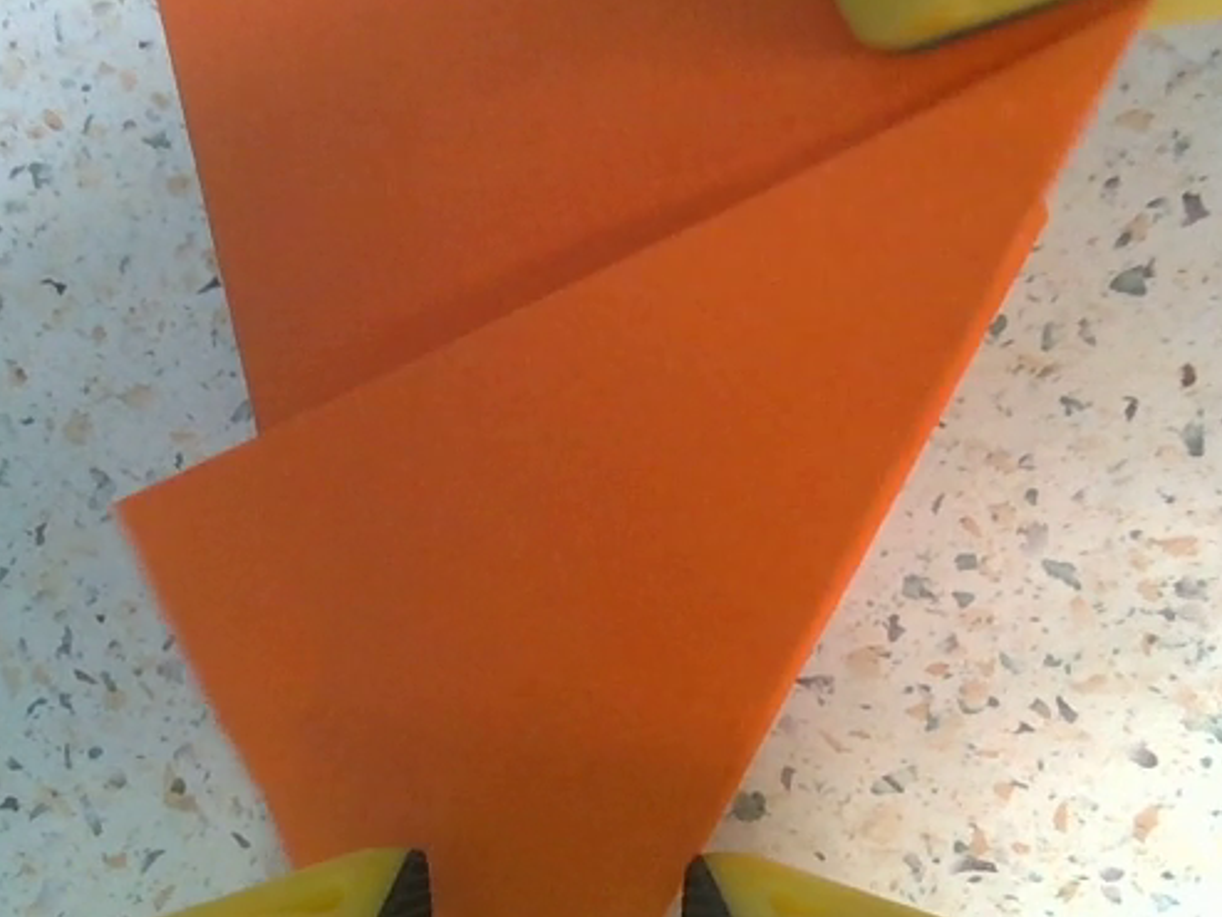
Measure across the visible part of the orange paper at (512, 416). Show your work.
Real size ~ 8.4 cm
Opposite edges: (223, 259), (839, 593)
Size in pixels = sqrt((839 - 223)**2 + (593 - 259)**2) = 701 px
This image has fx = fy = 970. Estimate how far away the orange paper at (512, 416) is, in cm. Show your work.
Depth = focal length * real size / size in pixels = 970 * 8.4 / 701 = 11.6 cm
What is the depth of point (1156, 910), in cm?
10.0
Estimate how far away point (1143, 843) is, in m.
0.101
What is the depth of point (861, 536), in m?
0.106
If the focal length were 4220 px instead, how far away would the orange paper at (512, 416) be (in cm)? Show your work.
Depth = focal length * real size / size in pixels = 4220 * 8.4 / 701 = 50.6 cm
